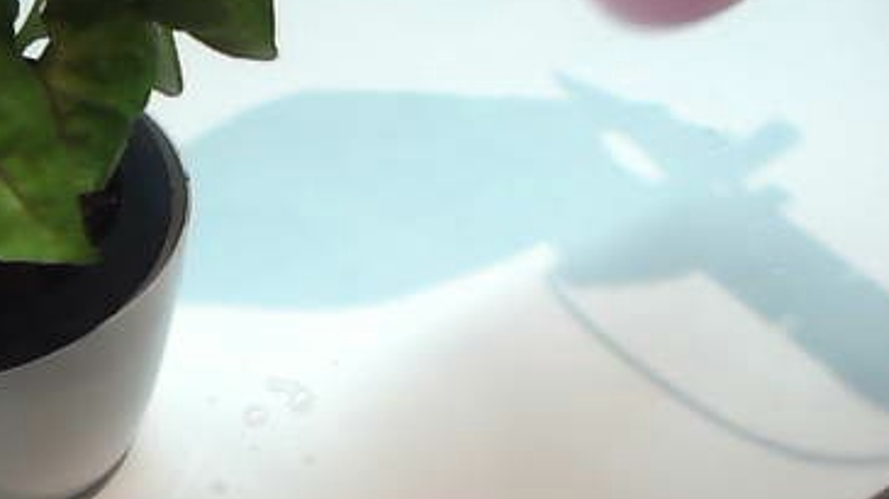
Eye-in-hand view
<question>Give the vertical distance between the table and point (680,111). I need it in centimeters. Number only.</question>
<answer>0.0</answer>
